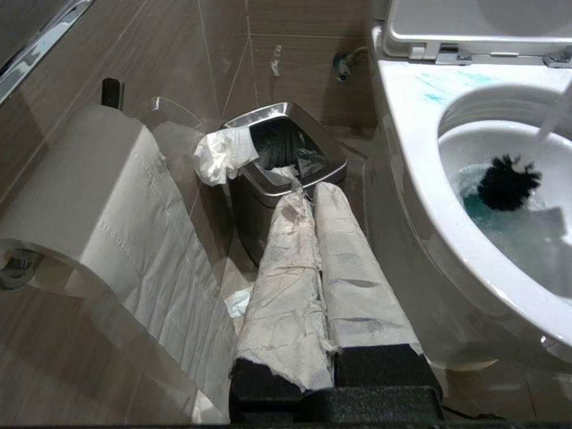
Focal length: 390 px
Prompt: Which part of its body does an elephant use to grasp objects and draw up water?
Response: An elephant uses its trunk.

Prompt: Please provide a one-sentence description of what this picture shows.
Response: A gripper with two fingers wrapped in a pale, worn covering is seen in a bathroom, with a roll of paper on the left, a waste bin ahead, and a white toilet containing a dark-bristled brush on the right.

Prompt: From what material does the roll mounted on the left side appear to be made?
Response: Thin white paper

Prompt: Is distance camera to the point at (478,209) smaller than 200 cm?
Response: yep

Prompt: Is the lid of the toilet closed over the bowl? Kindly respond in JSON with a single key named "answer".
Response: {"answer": "no"}

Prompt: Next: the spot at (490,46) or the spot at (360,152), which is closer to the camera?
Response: I'd say the spot at (490,46).

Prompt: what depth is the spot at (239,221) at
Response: Its depth is about 81.6 cm.

